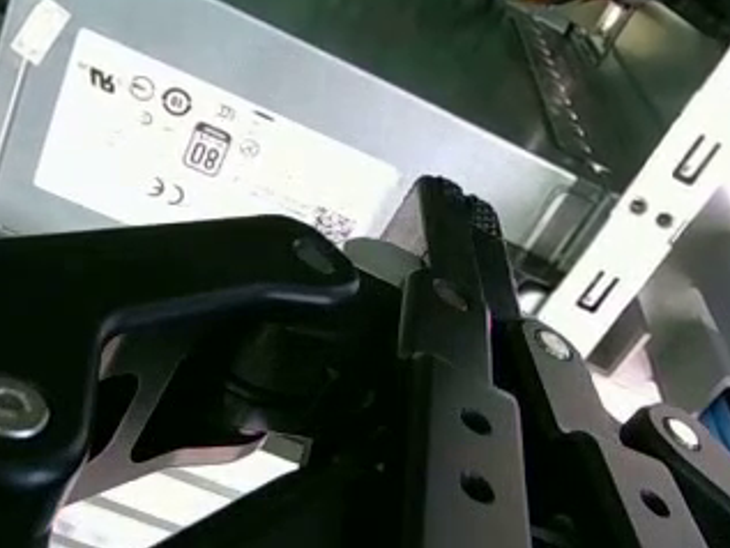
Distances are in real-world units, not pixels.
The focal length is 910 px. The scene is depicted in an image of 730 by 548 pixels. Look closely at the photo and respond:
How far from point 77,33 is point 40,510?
15.3cm

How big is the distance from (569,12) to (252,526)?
11.32 inches

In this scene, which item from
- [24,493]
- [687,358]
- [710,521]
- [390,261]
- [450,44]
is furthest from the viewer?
[687,358]

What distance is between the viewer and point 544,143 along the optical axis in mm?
222

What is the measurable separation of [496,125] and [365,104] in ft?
0.107

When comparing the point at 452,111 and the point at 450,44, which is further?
the point at 450,44

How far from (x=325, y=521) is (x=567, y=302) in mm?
142

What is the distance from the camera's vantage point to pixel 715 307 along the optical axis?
380 mm

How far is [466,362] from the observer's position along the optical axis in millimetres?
104

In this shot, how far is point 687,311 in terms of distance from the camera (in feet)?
1.338

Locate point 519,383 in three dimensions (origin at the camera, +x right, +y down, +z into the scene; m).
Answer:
(0.019, 0.014, 0.114)

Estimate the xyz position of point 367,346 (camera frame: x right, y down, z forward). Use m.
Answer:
(0.000, 0.009, 0.110)

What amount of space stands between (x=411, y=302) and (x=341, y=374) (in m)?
0.013

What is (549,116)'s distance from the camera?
24.0 cm

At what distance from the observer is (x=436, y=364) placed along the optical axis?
99 millimetres

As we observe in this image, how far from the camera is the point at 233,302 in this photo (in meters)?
0.099

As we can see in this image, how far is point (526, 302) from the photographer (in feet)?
0.709

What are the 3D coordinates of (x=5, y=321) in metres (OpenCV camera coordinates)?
(-0.032, 0.004, 0.081)

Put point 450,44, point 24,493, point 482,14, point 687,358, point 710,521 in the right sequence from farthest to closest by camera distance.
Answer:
point 687,358 > point 482,14 > point 450,44 > point 710,521 > point 24,493

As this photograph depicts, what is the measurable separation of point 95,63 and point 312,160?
0.173 ft

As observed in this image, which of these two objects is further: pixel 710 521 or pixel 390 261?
pixel 390 261

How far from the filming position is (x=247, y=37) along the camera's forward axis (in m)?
0.200

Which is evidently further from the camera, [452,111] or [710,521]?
[452,111]
